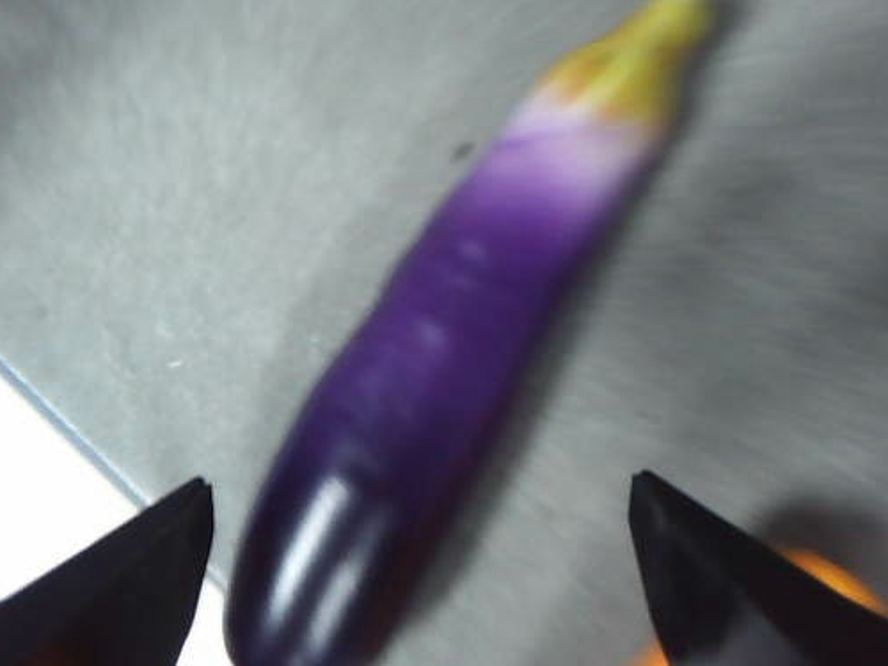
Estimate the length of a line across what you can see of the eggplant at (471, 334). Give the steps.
Actual size ~ 4.1 cm
Opposite edges: (385, 285), (530, 368)
Apparent size = sqrt((530 - 385)**2 + (368 - 285)**2) = 167 px
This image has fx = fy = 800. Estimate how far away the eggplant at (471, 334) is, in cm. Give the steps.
Depth = focal length * actual size / apparent size = 800 * 4.1 / 167 = 19.6 cm
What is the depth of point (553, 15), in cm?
20.8
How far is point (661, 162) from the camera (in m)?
0.20
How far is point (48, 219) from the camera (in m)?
0.27
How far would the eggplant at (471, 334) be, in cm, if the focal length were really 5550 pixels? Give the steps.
Depth = focal length * actual size / apparent size = 5550 * 4.1 / 167 = 136.3 cm
